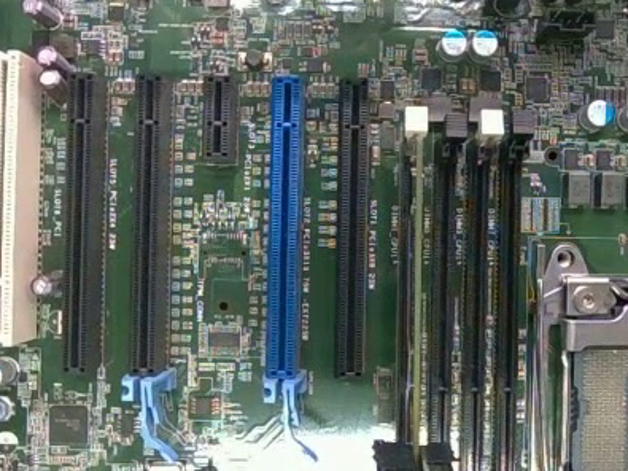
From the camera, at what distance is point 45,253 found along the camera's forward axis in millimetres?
209

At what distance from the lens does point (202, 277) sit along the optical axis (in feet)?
0.671

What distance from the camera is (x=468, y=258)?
196 millimetres

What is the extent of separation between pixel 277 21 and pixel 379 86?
3.9 cm

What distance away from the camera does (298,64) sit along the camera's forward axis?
20.2 cm

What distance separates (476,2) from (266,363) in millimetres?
133

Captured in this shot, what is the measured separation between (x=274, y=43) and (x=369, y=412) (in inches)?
4.81

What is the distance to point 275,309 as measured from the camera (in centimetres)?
19.5

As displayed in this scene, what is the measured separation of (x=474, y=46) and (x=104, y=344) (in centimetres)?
14.9

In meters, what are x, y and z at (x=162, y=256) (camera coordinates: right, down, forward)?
(-0.047, 0.007, 0.204)

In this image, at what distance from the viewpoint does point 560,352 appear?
7.58 inches

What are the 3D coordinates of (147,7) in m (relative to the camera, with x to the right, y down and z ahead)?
(-0.053, -0.073, 0.206)

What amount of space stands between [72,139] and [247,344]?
0.083 m

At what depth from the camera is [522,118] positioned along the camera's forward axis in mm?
178

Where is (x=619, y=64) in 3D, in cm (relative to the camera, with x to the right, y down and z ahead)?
(10.0, -5.6, 19.4)

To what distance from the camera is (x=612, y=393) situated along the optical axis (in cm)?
19.1

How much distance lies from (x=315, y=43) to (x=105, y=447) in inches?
5.72

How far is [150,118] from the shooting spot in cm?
20.1
